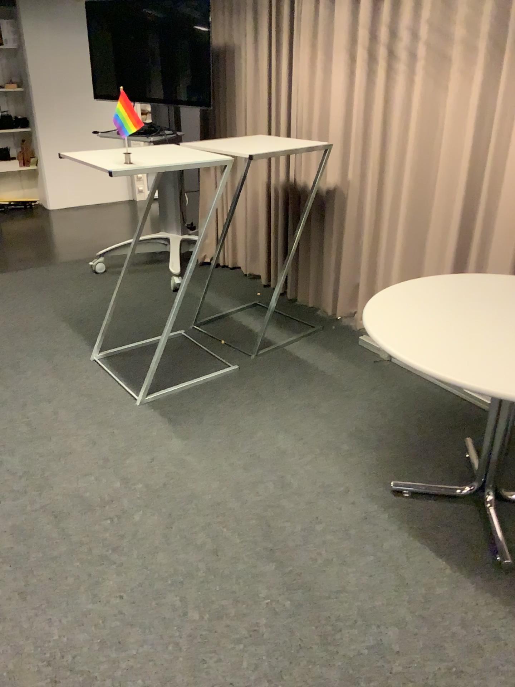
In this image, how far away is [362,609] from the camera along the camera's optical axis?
1698mm

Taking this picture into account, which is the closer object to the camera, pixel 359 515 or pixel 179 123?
pixel 359 515

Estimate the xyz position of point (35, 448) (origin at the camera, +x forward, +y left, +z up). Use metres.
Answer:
(2.42, 0.94, -0.48)

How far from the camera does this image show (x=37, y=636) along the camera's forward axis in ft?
5.34

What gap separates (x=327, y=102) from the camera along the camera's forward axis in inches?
126

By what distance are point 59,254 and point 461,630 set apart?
13.8 ft

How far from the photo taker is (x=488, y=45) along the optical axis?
2408 mm

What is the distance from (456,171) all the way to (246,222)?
5.78ft

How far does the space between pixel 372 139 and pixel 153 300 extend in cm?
180

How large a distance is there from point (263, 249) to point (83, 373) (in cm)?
168

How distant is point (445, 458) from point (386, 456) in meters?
0.24

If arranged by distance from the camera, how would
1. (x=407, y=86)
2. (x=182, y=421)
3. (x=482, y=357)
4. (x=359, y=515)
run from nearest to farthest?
(x=482, y=357), (x=359, y=515), (x=182, y=421), (x=407, y=86)

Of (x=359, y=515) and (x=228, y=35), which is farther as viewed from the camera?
(x=228, y=35)

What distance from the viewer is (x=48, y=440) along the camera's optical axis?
8.11ft

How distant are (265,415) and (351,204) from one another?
4.52 feet

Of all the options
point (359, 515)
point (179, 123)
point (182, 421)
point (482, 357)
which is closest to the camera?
point (482, 357)

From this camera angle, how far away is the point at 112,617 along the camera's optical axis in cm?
168

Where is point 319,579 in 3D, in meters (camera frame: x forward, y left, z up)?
(1.80, -0.20, -0.77)

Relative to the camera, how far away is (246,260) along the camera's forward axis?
4277 mm

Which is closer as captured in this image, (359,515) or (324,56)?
(359,515)

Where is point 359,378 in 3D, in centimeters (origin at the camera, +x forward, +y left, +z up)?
(297, -54, -22)

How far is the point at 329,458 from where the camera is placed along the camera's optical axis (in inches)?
93.1

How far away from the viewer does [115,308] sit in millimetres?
3773
